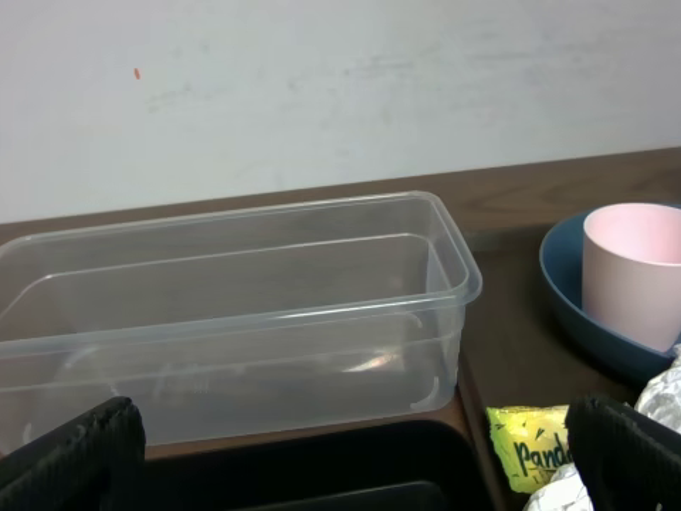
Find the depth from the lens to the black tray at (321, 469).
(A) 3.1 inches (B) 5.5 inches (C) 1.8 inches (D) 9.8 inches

D

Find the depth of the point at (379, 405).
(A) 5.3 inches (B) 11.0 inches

B

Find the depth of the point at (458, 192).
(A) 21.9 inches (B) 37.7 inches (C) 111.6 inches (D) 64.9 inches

A

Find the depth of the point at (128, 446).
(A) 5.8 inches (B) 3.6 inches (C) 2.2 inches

B

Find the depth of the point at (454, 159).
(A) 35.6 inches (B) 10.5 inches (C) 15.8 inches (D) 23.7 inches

D

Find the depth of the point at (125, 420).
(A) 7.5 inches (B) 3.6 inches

B

